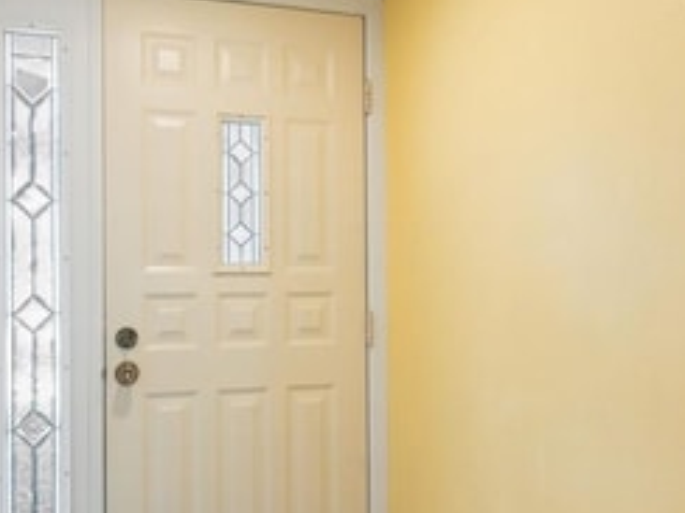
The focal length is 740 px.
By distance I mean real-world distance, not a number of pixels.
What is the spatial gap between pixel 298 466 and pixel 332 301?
57 cm

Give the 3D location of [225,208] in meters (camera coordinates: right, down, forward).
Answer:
(-0.39, -0.15, 2.45)

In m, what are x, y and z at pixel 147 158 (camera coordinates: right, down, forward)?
(-0.63, -0.31, 2.36)

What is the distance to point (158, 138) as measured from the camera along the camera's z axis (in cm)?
238

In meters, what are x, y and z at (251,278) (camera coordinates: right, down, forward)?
(-0.31, 0.08, 2.46)

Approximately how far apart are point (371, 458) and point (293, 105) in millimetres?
1244

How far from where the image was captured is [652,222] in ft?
4.75

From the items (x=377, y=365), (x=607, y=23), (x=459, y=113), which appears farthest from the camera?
(x=377, y=365)

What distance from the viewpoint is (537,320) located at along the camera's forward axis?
1.79m

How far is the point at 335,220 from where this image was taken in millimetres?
2561

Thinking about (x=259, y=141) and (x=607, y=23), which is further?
(x=259, y=141)

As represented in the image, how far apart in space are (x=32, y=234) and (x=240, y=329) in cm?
71

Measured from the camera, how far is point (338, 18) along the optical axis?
2.60 meters

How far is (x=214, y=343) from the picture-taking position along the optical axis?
7.92 ft

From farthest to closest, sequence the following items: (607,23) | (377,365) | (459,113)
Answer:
(377,365), (459,113), (607,23)

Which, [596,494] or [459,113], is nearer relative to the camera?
[596,494]

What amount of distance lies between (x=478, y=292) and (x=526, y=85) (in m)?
0.56

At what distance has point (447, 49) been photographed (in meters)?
2.23

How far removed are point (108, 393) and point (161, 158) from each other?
0.76 m

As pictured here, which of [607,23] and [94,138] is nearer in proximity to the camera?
[607,23]

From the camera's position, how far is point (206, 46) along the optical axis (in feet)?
8.01

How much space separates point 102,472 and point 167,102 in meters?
1.19

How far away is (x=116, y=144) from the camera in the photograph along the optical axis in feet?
7.62
